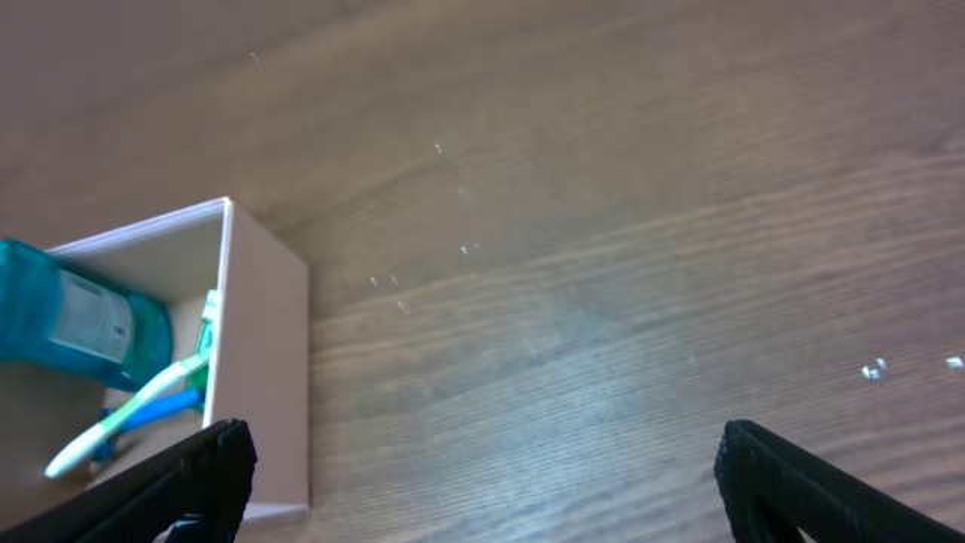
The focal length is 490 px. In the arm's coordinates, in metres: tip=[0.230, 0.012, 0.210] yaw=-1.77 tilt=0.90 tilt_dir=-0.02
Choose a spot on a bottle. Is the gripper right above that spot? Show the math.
Bottle: pixel (85, 326)
Going straight down, the gripper lands at: (559, 489)
Gap right in the image ≈ -0.312 m
Gap up in the image ≈ 0.098 m
Image right, in the arm's axes = (cos(yaw), sin(yaw)) = (cos(-1.77), sin(-1.77)) = (-0.198, -0.980)
Image up, in the arm's axes = (-sin(yaw), cos(yaw)) = (0.980, -0.198)
Move = gap right × image right + gap up × image up = -0.312 × (-0.198, -0.980) + 0.098 × (0.980, -0.198) = (0.158, 0.286) m
Target = tip + move = (0.230, 0.012) + (0.158, 0.286) = (0.388, 0.298) m
Distance to move = √(0.158² + 0.286²) = 0.327 m
Lined up (within 0.02 m)? 0.327 ≥ 0.02, so no
